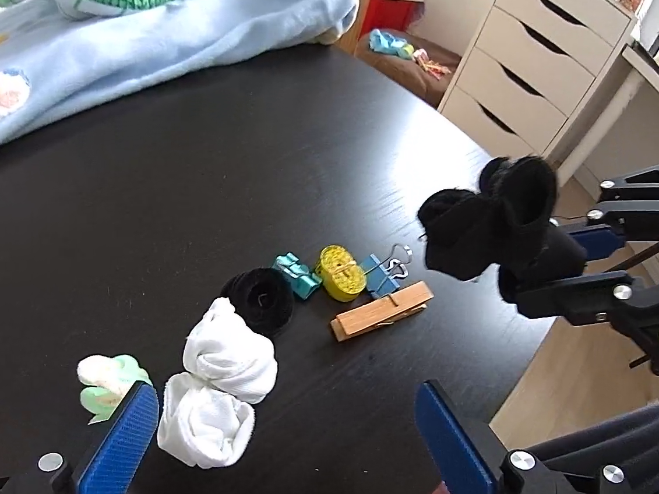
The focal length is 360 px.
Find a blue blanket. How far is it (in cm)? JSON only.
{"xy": [25, 52], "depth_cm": 22.9}
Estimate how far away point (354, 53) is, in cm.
113.5
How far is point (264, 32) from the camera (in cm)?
29.4
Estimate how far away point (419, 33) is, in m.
1.256
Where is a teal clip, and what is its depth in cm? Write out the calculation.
Position in the image: (300, 278)
Edge pixels: (277, 256), (313, 291)
Size in pixels = sqrt((313 - 277)^2 + (291 - 256)^2) = 50 px
Real size ≈ 2.7 cm
Depth = focal length * real size / size in pixels = 360 * 2.7 / 50 = 19.4 cm
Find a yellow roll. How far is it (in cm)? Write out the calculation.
Position in the image: (342, 278)
Edge pixels: (323, 249), (355, 298)
Size in pixels = sqrt((355 - 323)^2 + (298 - 249)^2) = 59 px
Real size ≈ 3.2 cm
Depth = focal length * real size / size in pixels = 360 * 3.2 / 59 = 19.5 cm
